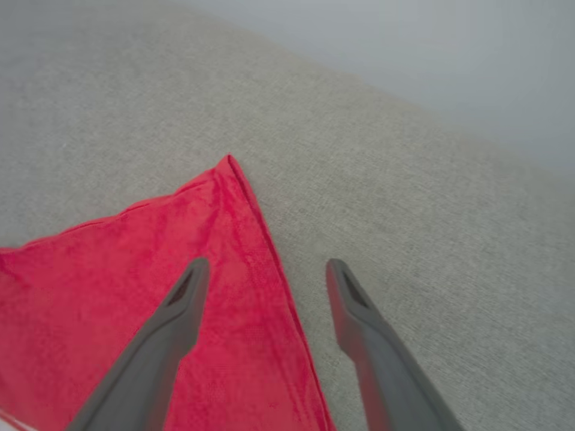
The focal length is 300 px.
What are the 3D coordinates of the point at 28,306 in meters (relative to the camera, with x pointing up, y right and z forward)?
(-0.060, -0.169, 0.178)

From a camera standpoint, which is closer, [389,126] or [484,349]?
[484,349]

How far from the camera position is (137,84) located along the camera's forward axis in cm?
26.0

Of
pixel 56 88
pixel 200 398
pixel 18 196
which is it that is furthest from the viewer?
pixel 56 88

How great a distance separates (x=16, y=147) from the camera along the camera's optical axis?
22.9cm

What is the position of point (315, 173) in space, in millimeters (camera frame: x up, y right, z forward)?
(32, 22, 233)

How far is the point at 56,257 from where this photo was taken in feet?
0.630

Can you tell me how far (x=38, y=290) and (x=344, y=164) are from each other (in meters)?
0.235

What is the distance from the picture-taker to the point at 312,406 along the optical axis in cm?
17.1

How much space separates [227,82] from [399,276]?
0.713 feet

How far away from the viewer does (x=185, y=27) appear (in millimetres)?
300

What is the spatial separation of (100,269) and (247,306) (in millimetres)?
104

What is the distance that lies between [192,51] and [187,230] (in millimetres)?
191

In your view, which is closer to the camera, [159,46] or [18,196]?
[18,196]

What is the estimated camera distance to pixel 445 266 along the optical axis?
0.212 meters

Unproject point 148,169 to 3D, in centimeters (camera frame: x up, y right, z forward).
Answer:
(3.6, -10.8, 22.4)

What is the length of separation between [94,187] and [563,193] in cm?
37.5

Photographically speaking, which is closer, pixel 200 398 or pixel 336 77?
pixel 200 398

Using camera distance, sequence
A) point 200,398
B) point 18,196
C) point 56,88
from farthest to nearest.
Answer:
1. point 56,88
2. point 18,196
3. point 200,398

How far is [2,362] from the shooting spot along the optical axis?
163 millimetres

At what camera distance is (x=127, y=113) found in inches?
9.68

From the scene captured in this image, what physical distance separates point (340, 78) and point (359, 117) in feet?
0.160

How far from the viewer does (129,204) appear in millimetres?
212
